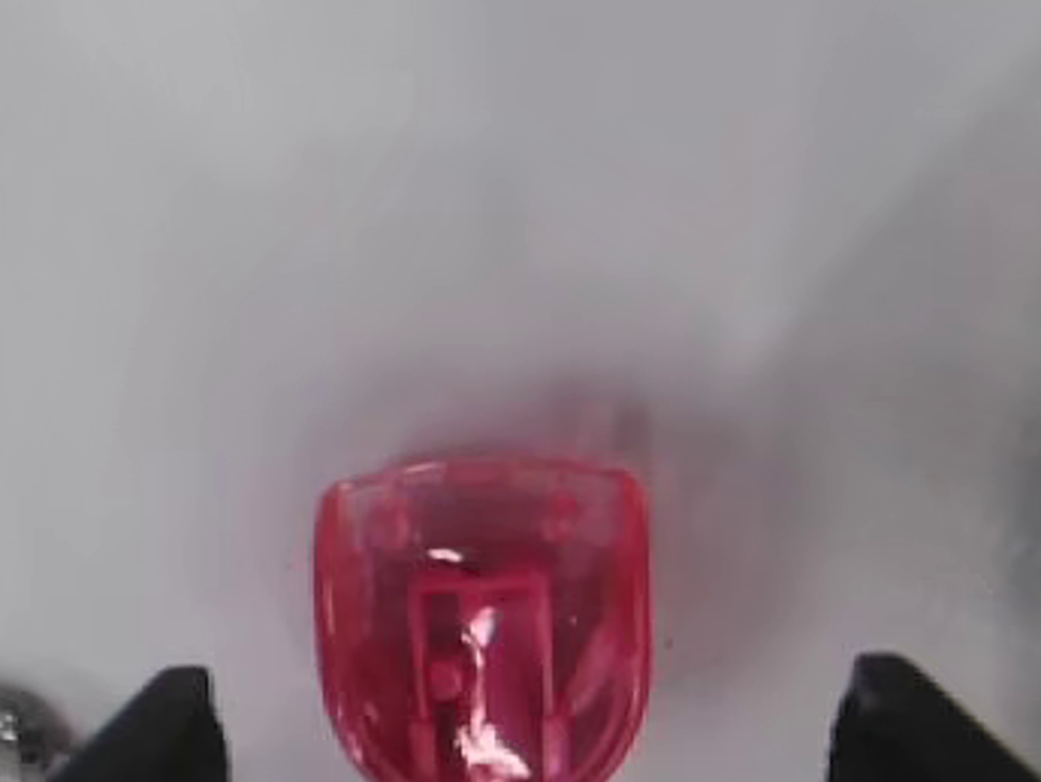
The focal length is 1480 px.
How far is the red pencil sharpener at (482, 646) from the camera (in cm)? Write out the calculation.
Physical span ≈ 3.6 cm
Opposite edges: (321, 646), (650, 646)
Span in the image = 650 - 321 = 329 px
Depth = focal length * physical span / span in the image = 1480 * 3.6 / 329 = 16.2 cm
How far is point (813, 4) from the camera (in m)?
0.157
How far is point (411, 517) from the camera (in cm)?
15.8
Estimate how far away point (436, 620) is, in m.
0.160
